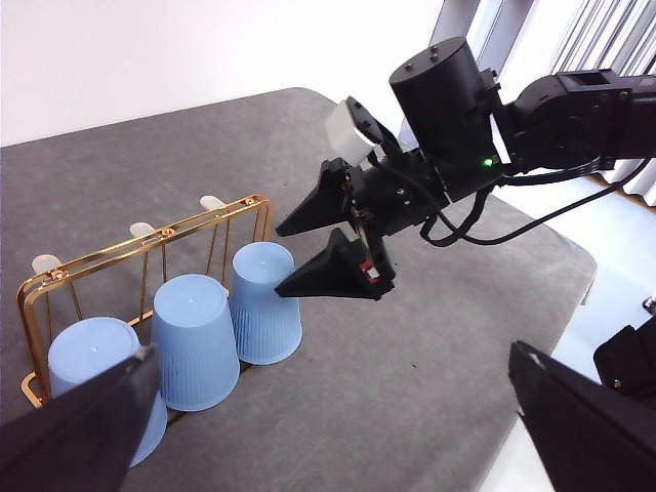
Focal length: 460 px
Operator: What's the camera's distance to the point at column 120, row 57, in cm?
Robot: Roughly 78.7 cm from the viewpoint.
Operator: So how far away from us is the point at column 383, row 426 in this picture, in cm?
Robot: It's roughly 50.6 cm from the lens.
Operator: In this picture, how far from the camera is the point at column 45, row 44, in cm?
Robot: Maybe 68.0 cm.
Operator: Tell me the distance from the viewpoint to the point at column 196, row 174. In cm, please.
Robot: 78.3 cm or so.
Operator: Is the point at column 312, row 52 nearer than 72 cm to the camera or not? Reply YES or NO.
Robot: NO
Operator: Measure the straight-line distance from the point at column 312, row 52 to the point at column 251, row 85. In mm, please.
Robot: Best guess: 218 mm.
